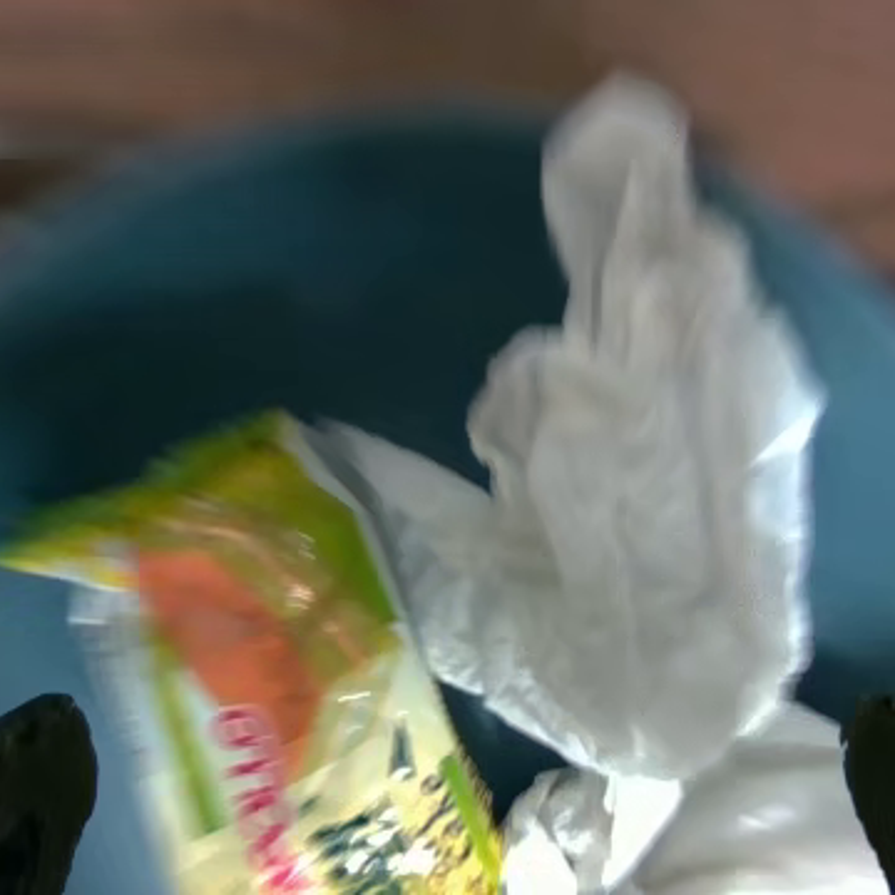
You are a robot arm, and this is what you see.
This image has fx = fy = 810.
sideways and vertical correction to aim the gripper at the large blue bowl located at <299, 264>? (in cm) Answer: left by 3.3 cm, up by 3.3 cm
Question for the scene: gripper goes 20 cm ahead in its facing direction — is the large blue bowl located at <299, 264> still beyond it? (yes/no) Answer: no
